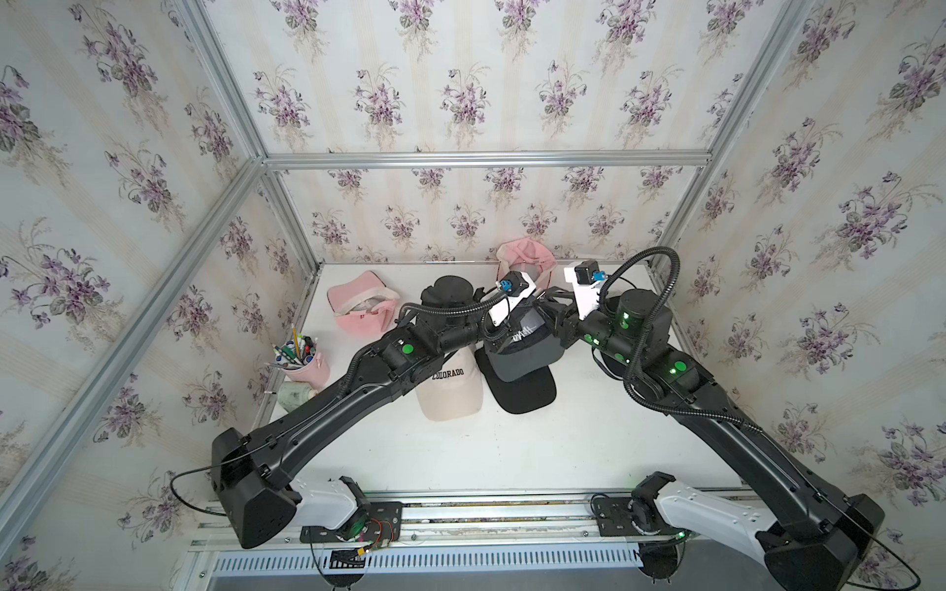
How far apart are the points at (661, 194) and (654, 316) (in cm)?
77.9
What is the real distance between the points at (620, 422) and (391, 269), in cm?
83.9
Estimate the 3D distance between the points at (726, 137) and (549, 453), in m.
0.905
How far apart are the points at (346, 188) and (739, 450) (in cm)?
107.4
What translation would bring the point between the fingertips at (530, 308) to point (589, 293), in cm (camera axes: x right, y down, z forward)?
8.0, -2.5, -8.3
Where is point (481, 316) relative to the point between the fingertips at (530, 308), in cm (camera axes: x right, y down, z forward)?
-9.3, 1.1, -8.3
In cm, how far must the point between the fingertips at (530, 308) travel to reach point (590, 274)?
13.9
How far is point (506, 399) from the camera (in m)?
0.922
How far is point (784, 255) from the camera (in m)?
0.794
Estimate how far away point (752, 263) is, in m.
0.881
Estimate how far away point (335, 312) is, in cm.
104.8
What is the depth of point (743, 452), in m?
0.440
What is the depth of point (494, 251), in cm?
124.2
